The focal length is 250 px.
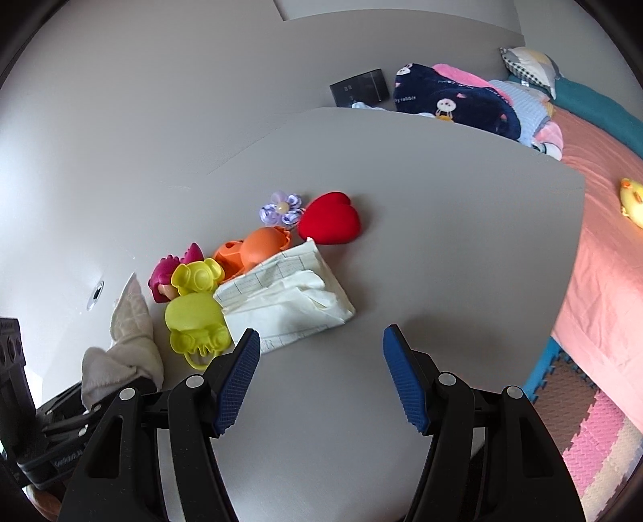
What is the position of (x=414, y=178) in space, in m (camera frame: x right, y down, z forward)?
(0.085, -0.084, 0.203)

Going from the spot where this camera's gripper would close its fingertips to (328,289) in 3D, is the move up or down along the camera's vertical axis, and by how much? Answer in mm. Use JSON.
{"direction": "up", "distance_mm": 26}

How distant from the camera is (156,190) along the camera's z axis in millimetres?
348

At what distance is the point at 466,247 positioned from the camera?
0.145 metres

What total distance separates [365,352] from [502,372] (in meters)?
0.079

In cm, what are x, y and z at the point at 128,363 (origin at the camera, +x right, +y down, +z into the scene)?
(-13.1, 6.3, 12.1)

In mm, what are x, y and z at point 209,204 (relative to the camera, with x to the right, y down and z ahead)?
(-154, -90, 307)

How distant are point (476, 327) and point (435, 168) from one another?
0.158 metres

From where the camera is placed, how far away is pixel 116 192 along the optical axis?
300mm

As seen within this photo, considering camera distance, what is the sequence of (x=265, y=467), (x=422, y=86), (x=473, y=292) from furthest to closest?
1. (x=422, y=86)
2. (x=473, y=292)
3. (x=265, y=467)

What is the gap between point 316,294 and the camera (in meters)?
0.135

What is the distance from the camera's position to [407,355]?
3.46 inches

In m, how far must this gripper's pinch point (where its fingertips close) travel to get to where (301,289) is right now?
0.030

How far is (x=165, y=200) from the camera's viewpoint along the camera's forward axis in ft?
1.215

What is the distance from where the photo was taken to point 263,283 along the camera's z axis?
14.6cm

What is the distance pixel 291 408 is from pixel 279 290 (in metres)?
0.069

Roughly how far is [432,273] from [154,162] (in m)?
0.437

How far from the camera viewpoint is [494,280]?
4.92 inches

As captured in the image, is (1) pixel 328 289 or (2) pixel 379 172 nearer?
(1) pixel 328 289

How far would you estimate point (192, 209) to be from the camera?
0.325 m

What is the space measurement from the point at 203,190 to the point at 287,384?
343 mm

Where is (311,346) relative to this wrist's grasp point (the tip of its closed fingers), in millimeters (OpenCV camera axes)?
(-7, 9, 13)

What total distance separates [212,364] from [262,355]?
0.063 meters

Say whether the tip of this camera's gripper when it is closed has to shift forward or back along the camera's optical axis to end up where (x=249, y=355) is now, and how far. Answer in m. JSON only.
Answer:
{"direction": "back", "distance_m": 0.027}

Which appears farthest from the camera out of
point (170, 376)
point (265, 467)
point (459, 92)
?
point (459, 92)

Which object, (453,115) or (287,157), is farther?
(453,115)
